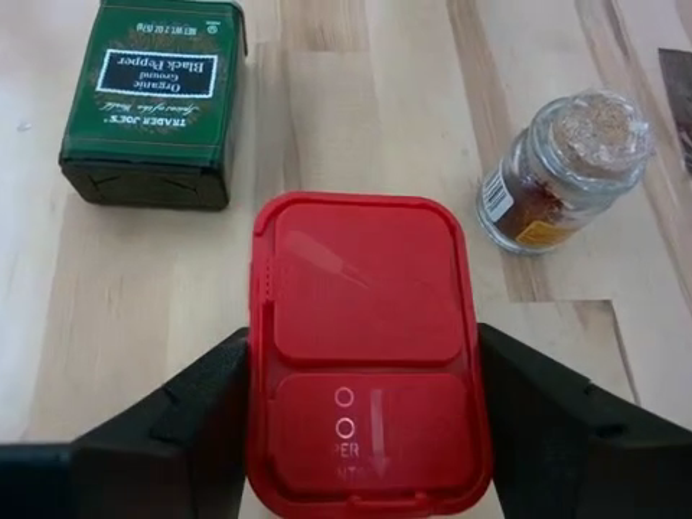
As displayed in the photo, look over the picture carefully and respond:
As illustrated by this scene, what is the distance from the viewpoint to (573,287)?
0.20m

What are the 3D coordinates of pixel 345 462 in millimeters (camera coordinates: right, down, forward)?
(0, 36, 83)

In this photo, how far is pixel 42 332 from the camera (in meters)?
0.16

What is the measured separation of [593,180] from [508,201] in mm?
32

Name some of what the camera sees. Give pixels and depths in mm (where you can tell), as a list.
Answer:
- green pepper tin [152, 100]: 167 mm
- small glass spice jar [565, 170]
- red lid [371, 346]: 91 mm

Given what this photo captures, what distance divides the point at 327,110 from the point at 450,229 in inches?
5.00

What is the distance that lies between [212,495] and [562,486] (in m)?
0.05

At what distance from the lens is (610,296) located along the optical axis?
0.20 m

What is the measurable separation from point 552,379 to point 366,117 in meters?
0.16

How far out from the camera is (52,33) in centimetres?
20.8

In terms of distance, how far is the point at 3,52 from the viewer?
0.20 metres

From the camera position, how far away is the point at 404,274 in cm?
9.8

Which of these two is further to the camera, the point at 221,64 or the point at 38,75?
the point at 38,75

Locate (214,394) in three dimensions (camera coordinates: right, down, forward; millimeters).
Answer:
(-21, 21, 71)

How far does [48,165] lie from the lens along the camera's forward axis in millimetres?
184

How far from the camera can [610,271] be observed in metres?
0.20

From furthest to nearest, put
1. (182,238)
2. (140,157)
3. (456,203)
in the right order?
1. (456,203)
2. (182,238)
3. (140,157)

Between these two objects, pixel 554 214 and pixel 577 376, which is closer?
pixel 577 376
